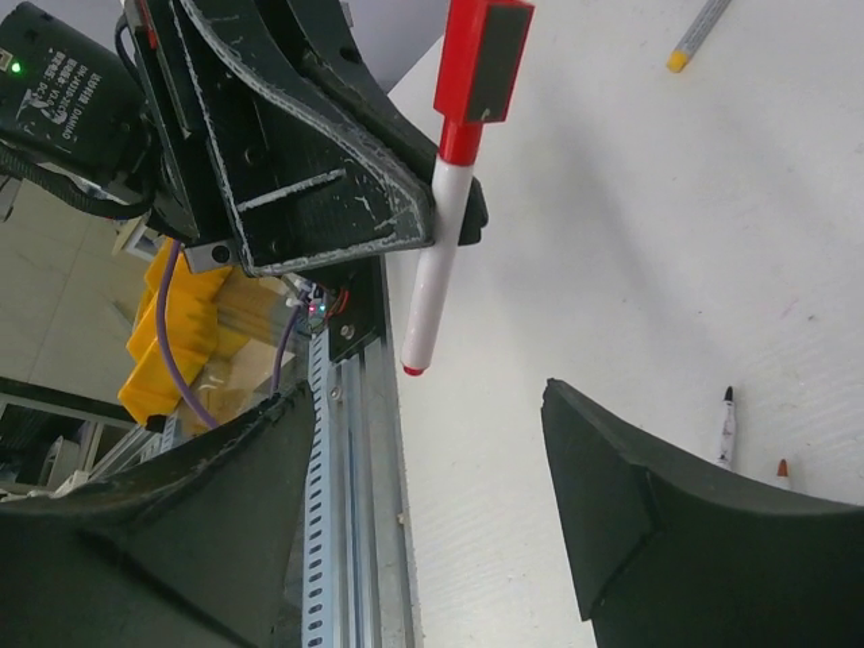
I need to move sideways to line up with the yellow cap, and the move is 15.0 cm to the right.
Along where the gripper points, the separation between its tips and the white pen barrel at (451,181) is 2.3 cm.
The approach-axis offset between the TCP and the yellow cap is 24.5 cm.
For the fingers to line up with the white pen barrel at (451,181), the hand should shift 0.5 cm to the right.
